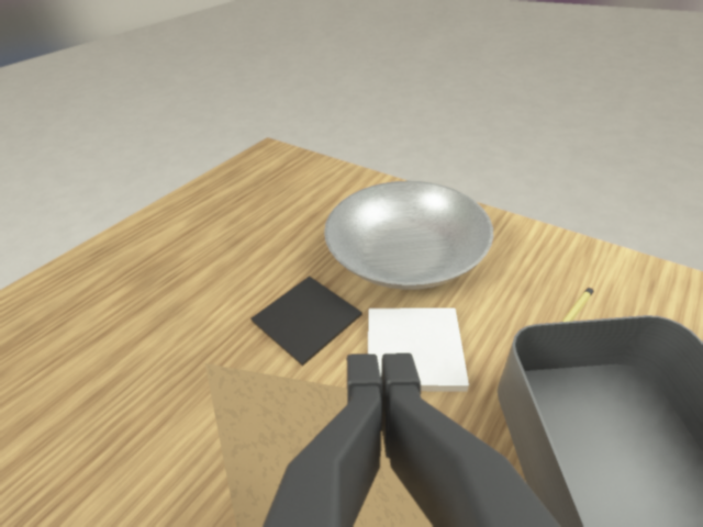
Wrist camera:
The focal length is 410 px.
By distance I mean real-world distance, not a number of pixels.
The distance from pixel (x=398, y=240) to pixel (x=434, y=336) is 14.0 cm.
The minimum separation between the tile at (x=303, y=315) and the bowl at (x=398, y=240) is 2.7 cm.
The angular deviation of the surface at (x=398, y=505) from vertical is 43 degrees.
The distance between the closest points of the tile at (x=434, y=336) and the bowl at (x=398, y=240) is 1.8 cm.
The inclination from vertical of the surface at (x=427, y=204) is 45 degrees.
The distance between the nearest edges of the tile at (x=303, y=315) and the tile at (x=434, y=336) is 0.7 cm.
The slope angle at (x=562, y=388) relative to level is 0 degrees.
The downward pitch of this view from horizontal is 43 degrees.
